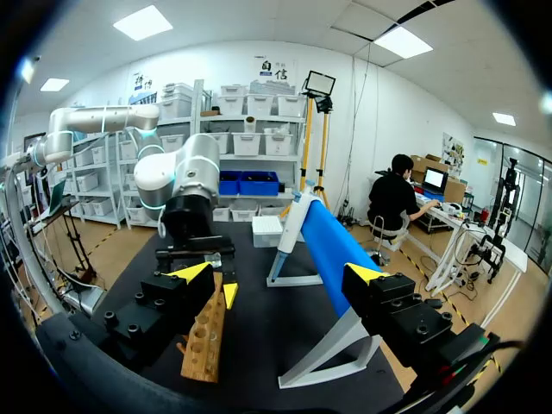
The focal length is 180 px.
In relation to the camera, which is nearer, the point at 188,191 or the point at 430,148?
the point at 188,191

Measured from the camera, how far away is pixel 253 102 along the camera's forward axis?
1.68m

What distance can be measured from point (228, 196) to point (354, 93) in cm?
226.5

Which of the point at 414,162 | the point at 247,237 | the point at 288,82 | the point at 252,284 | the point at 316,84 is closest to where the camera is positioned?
the point at 252,284

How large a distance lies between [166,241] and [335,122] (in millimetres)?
2437

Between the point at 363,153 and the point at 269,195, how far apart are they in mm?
1632

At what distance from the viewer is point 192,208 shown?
219mm

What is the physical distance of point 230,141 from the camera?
1904mm

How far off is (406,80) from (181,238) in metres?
3.77

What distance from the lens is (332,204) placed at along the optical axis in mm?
2684

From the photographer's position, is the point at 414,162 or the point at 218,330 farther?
the point at 414,162

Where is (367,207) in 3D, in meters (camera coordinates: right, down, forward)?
(1.467, 0.094, 2.782)

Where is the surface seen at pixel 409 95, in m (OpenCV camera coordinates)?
(2.304, -1.893, 2.200)

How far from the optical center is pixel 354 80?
209.8 centimetres

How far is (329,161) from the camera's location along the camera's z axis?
2465mm

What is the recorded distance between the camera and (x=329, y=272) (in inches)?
7.98

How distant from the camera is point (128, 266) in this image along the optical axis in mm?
420

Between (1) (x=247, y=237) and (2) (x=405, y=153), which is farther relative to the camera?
(2) (x=405, y=153)

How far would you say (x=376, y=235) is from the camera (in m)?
1.61

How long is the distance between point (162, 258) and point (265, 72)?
2.50 meters

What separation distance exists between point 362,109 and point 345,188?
1.25 metres

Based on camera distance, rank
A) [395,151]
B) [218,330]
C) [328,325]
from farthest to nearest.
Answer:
[395,151], [328,325], [218,330]

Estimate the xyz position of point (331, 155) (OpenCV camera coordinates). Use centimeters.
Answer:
(73.1, -64.9, 243.9)
